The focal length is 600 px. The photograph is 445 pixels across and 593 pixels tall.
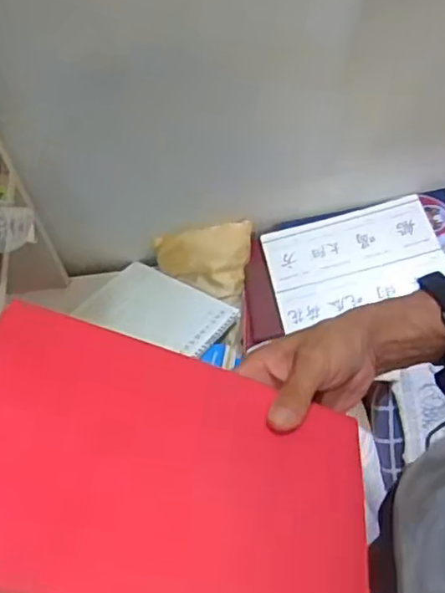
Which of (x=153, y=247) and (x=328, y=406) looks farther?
(x=153, y=247)

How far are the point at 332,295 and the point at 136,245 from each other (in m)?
0.380

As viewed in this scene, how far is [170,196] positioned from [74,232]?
18.5cm

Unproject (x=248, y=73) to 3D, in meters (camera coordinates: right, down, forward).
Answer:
(0.036, -0.315, 0.826)

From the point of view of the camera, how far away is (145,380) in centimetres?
40.3

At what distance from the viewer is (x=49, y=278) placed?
1.131 metres

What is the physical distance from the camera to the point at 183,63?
795 millimetres

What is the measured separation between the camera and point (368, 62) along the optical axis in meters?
0.829

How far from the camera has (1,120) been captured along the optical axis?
2.606ft

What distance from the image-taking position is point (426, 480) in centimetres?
58.6

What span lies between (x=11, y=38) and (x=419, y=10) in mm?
512

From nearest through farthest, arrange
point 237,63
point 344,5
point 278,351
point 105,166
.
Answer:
point 278,351 → point 344,5 → point 237,63 → point 105,166

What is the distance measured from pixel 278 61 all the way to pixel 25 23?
33.6cm

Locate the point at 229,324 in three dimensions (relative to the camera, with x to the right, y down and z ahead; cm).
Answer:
(1.2, 4.8, 104.0)

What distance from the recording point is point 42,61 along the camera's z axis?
2.458 feet

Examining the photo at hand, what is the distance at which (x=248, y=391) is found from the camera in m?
0.434

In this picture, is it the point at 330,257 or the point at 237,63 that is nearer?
the point at 237,63

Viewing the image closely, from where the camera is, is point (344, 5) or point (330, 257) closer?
point (344, 5)

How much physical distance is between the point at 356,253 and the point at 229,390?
27.40 inches

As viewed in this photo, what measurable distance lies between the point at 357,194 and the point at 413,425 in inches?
17.74

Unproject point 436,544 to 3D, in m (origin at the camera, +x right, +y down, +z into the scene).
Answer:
(0.178, 0.206, 0.519)

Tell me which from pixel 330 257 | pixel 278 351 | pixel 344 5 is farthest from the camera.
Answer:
pixel 330 257

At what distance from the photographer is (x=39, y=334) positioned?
403 mm
